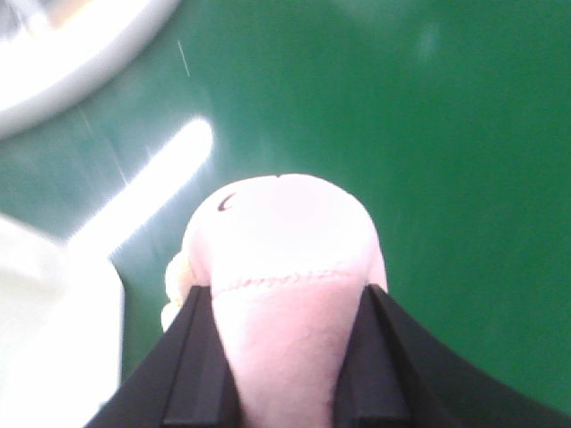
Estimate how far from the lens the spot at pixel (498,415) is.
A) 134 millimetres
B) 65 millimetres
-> B
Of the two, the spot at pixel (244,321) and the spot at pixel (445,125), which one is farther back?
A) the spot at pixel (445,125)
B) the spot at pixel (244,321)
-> A
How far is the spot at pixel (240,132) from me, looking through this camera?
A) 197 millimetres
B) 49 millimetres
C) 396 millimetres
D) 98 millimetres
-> C
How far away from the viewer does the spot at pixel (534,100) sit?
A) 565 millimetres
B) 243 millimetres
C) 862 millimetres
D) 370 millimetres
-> D
